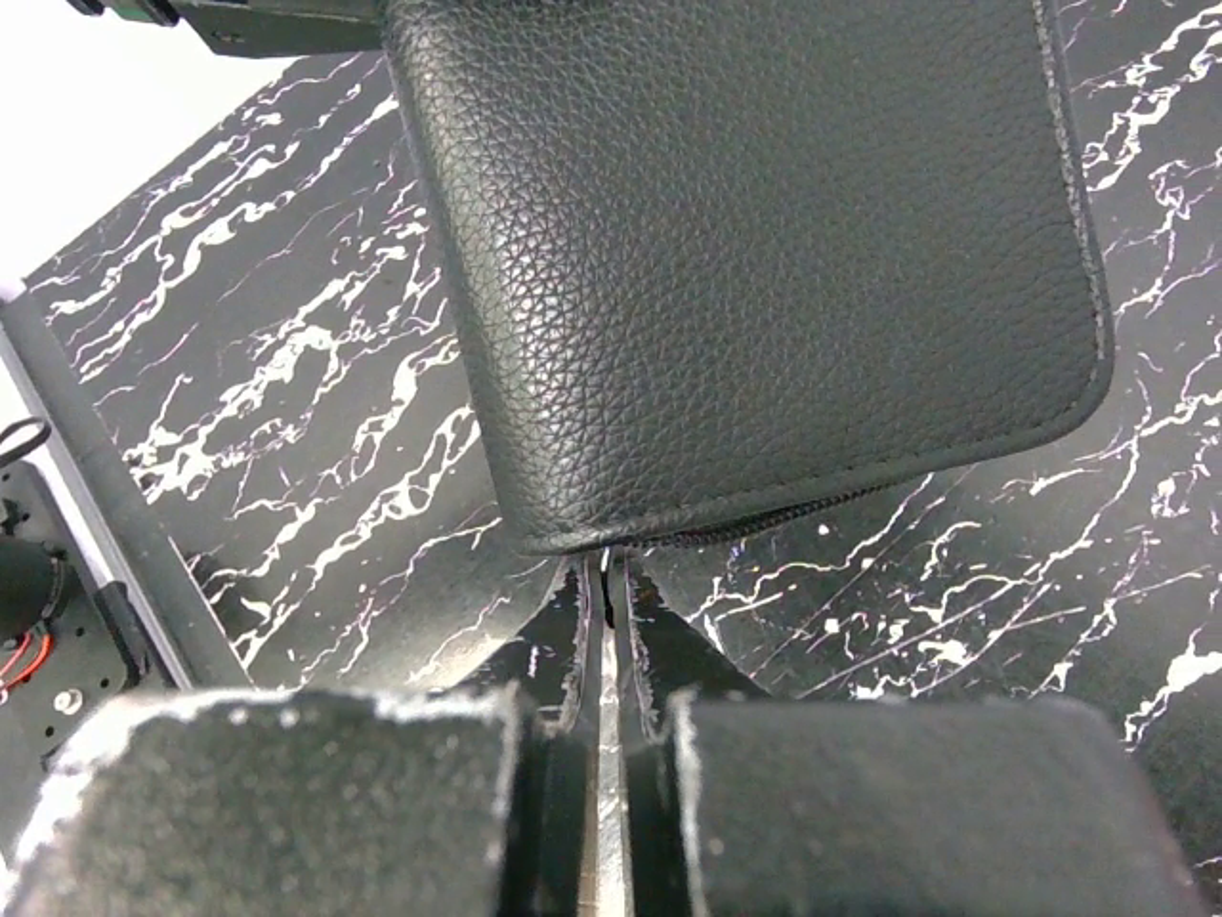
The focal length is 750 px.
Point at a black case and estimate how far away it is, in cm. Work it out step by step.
Pixel: (774, 256)
Opposite edges: (455, 288), (1080, 171)
Size in pixels = sqrt((1080 - 455)^2 + (288 - 171)^2) = 636 px
Actual size: about 9.8 cm
Depth = focal length * actual size / size in pixels = 750 * 9.8 / 636 = 11.6 cm
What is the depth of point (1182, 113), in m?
0.423
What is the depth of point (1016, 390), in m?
0.114
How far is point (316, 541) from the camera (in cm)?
44.5
